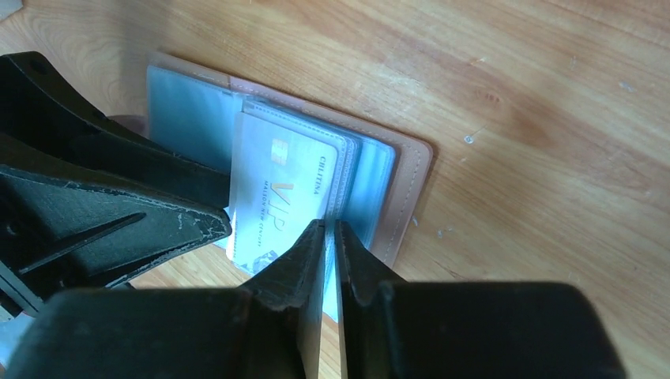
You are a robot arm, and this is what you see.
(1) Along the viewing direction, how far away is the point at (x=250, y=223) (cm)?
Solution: About 17.1 cm.
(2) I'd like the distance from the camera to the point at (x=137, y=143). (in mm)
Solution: Somewhere near 164 mm.
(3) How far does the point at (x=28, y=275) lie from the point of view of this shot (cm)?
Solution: About 13.4 cm from the camera.
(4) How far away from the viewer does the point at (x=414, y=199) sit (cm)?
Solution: About 13.9 cm.
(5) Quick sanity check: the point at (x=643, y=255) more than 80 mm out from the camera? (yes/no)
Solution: yes
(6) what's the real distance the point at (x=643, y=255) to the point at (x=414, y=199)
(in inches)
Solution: Around 2.9 in, point to point.
